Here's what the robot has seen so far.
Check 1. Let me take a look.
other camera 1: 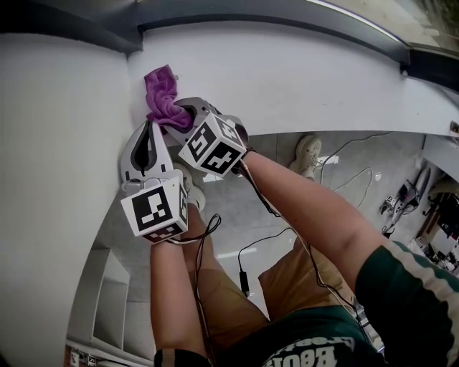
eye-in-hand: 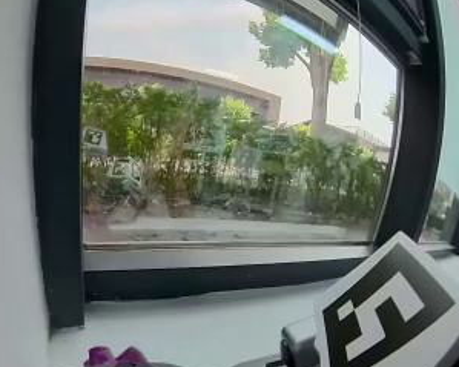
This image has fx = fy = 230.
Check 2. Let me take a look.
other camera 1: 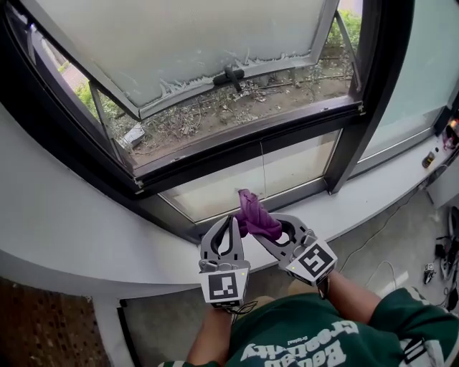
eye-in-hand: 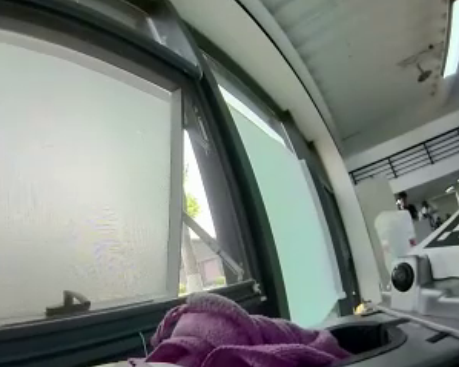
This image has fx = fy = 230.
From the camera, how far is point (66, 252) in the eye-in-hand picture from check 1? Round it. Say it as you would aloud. eighteen centimetres
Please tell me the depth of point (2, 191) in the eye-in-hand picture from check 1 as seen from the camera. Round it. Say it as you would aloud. nine centimetres
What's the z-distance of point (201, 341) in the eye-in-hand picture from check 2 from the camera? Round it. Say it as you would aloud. nine centimetres
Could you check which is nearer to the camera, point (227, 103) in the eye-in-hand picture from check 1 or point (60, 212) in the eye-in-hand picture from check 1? point (60, 212) in the eye-in-hand picture from check 1
